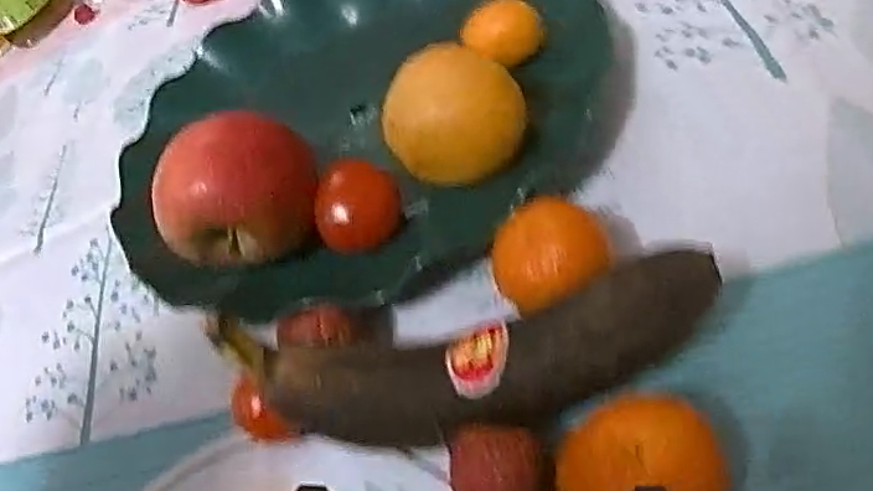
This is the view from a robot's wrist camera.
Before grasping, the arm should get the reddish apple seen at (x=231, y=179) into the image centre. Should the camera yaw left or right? left
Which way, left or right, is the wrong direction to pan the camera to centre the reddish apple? right
